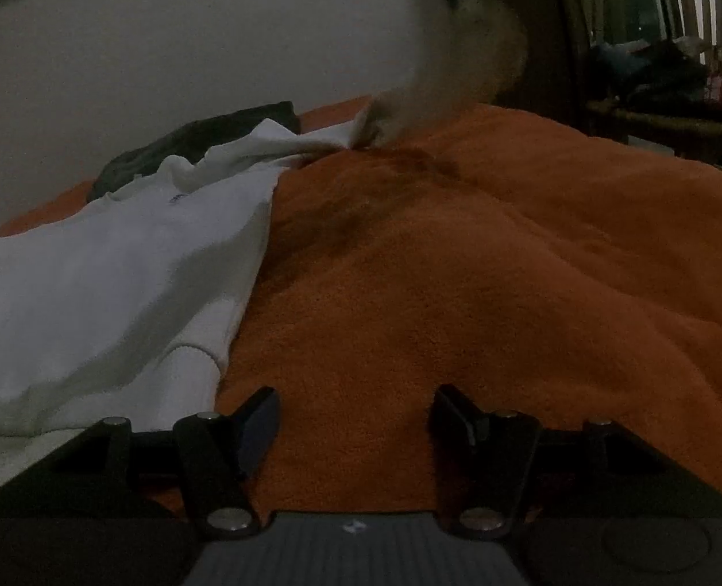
Check: the point at <124, 80> nearer than 30 in to camera? Write 1 for yes and 0 for no. 0
Looking at this photo, what's the depth of the point at <84, 144>? Report lengths in inches. Looks like 49.0 in.
Does the point at <325, 555> fall at a range of less than 4 in from the camera? Write 1 for yes and 0 for no. 1
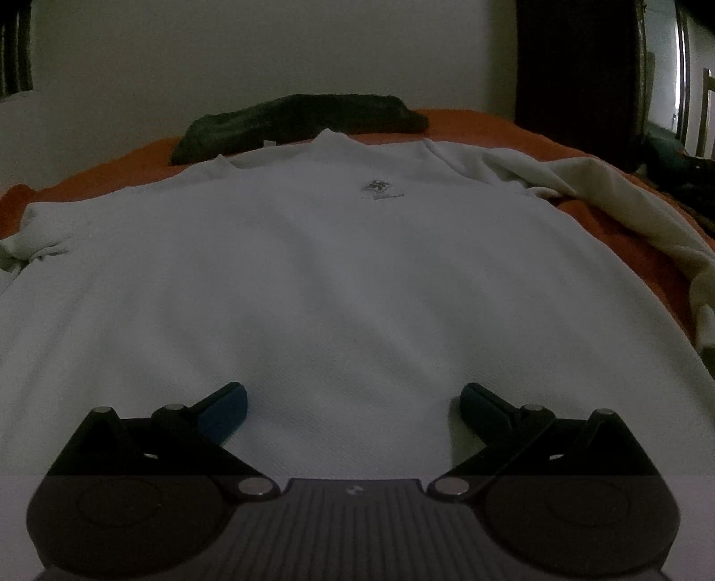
Check: the point at <600, 281> nearer than 10 in to camera? Write 1 for yes and 0 for no. 1
Looking at this photo, what's the depth of the point at <316, 110>? Report lengths in inches. Looks like 24.0 in.
Does the point at <355, 565> fall at a range of less than 0.7 in from the camera? Write 1 for yes and 0 for no. 0
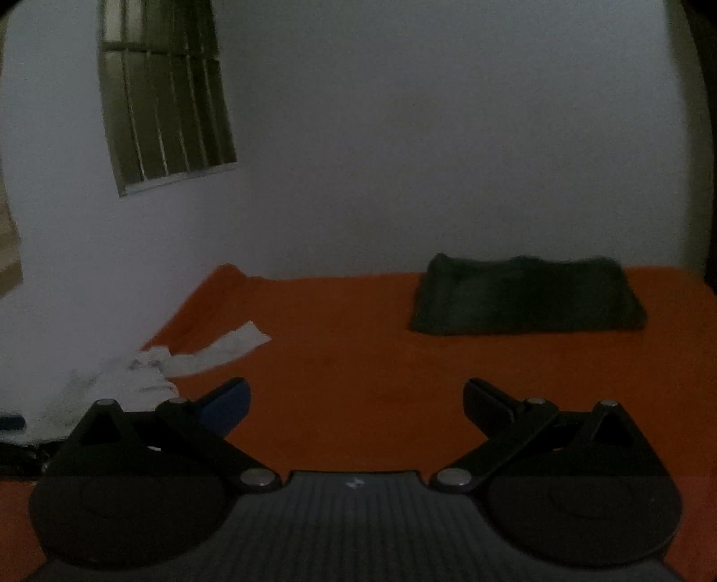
Check: the point at <398, 61> nearer than 20 in to camera? Write 1 for yes and 0 for no. 0
Looking at this photo, what's the depth of the point at <373, 518>? Report lengths in inches. Looks like 1.9 in.
Does the point at <590, 80> fall at a range of less than 60 in from the camera? Write 1 for yes and 0 for no. 1
